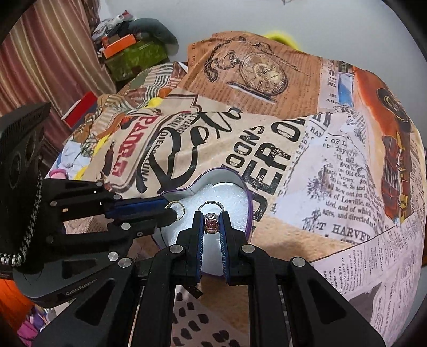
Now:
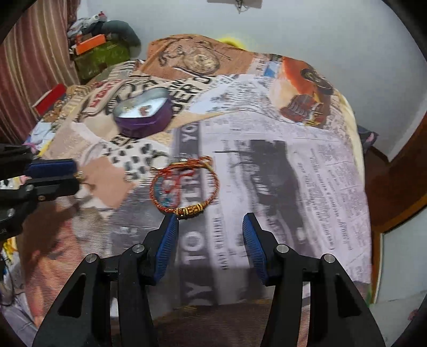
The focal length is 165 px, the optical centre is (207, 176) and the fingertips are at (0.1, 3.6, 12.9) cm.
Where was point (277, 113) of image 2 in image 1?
[381, 211]
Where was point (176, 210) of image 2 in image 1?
out of view
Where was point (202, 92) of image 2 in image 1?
[291, 166]
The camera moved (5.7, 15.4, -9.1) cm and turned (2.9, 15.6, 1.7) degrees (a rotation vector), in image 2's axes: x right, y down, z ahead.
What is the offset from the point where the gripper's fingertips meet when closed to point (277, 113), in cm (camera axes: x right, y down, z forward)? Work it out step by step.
Match in image 1: (381, 211)
Lens distortion: too large to triangulate
Depth: about 24.6 cm
Right of the camera: about 11.6 cm
Down from the camera: about -10.6 cm
Offset = (right, down, depth) - fingertips = (11.6, -10.6, 24.6) - (0.1, 3.6, 12.9) = (11.5, -14.2, 11.7) cm
Between the fingers? no
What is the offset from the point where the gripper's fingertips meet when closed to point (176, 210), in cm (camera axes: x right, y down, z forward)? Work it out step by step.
Match in image 1: out of view, so can't triangulate
Depth: about 12.7 cm
Right of the camera = (x - centre x) * depth / focal length = (176 - 207) * 12.7 / 165 = -2.4 cm
Down from the camera = (y - centre y) * depth / focal length = (210 - 176) * 12.7 / 165 = 2.6 cm
Offset = (right, down, depth) - fingertips = (-2.4, 2.6, 12.7) - (0.1, 3.6, 12.9) = (-2.5, -1.0, -0.2) cm
Between the fingers? maybe
